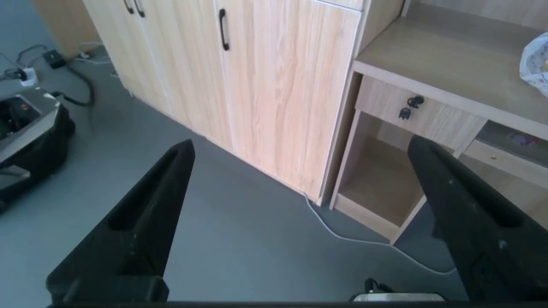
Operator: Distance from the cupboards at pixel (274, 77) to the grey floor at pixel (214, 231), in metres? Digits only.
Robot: 0.620
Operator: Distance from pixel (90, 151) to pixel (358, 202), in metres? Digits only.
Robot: 1.202
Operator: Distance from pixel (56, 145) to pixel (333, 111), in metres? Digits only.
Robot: 1.165
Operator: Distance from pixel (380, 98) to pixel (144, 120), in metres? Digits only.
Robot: 1.180
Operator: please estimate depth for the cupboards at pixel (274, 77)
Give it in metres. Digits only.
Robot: 0.827
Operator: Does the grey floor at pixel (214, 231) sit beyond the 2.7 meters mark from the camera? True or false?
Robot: false
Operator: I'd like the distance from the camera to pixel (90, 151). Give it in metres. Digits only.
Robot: 1.309
